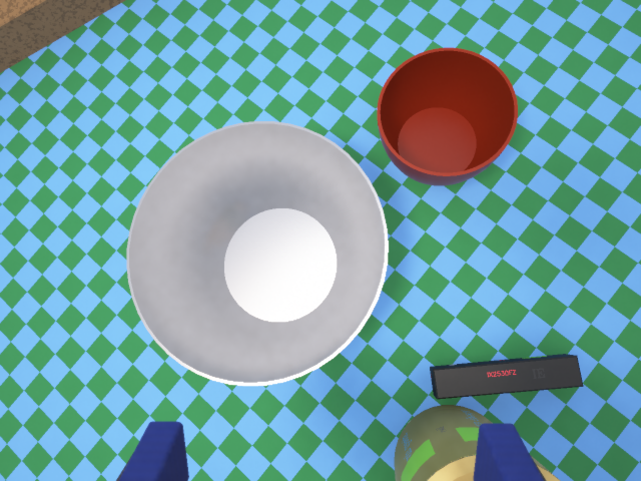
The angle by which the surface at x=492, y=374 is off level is 0 deg.
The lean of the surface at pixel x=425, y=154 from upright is 90 deg.
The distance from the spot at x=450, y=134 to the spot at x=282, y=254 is 0.13 m.
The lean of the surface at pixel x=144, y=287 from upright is 5 deg.
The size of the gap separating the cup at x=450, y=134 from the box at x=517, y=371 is 0.10 m.
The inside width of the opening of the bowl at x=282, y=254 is 0.13 m.
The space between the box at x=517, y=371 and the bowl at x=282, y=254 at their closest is 0.05 m.
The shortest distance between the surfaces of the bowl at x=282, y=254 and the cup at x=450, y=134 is 0.02 m.
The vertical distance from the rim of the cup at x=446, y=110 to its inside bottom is 0.05 m.
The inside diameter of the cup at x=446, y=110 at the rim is 0.07 m.
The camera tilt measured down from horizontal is 77 deg.
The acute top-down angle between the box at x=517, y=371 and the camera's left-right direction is 6 deg.
